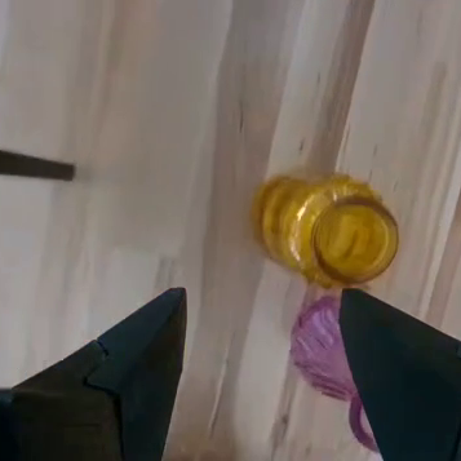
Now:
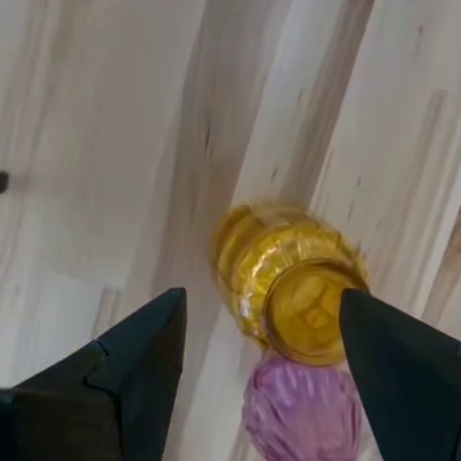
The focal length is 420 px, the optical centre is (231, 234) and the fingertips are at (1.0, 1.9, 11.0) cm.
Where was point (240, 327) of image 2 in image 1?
[287, 267]
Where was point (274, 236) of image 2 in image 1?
[311, 189]
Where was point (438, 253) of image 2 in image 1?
[450, 209]
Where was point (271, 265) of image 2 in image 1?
[313, 209]
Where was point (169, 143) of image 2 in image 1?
[209, 130]
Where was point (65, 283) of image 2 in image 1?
[127, 257]
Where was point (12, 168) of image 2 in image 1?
[77, 160]
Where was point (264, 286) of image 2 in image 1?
[308, 225]
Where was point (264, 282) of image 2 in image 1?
[307, 223]
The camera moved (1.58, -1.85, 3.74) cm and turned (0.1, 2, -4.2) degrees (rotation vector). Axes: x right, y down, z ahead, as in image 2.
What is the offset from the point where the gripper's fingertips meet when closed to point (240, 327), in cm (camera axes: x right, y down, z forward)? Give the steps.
In image 1: (287, 267)
Lens distortion: small
Without the rotation = (287, 267) rotated by (-0.1, -2, 4.2) degrees = (270, 271)
Disparity in y = 271 - 327 = -56 px
Pixels from centre = 271 - 234 = 37 px
Depth = (focal length · move down - pixels from centre · move ahead) / disparity = (420 · (-1.85) - 37 · 3.74) / (-56) = (-777 - 138.38) / (-56) = -915.38 / (-56) = 16.3 cm
Right of the camera = (x - centre x) · depth / focal length = (240 - 231) · 16.3 / 420 = 0.3 cm
Down from the camera = (y - centre y) · depth / focal length = (327 - 234) · 16.3 / 420 = 3.6 cm
From the fingertips = (right, down, depth) - fingertips = (0.3, 3.6, 16.3) - (1.0, 1.9, 11.0) = (-0.7, 1.7, 5.3) cm
Between the fingers? no
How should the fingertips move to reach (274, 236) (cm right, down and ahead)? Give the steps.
In image 1: (311, 189)
Lens distortion: small
Without the rotation = (311, 189) rotated by (-0.1, -2, 4.2) degrees = (299, 195)
Disparity in y = 195 - 236 = -41 px
Pixels from centre = 195 - 234 = -39 px
Depth = (focal length · move down - pixels from centre · move ahead) / disparity = (420 · (-1.85) - (-39) · 3.74) / (-41) = (-777 - (-145.86)) / (-41) = -631.14 / (-41) = 15.4 cm
Right of the camera = (x - centre x) · depth / focal length = (274 - 231) · 15.4 / 420 = 1.6 cm
Down from the camera = (y - centre y) · depth / focal length = (236 - 234) · 15.4 / 420 = 0.1 cm
From the fingertips = (right, down, depth) - fingertips = (1.6, 0.1, 15.4) - (1.0, 1.9, 11.0) = (0.6, -1.8, 4.4) cm
Between the fingers? no
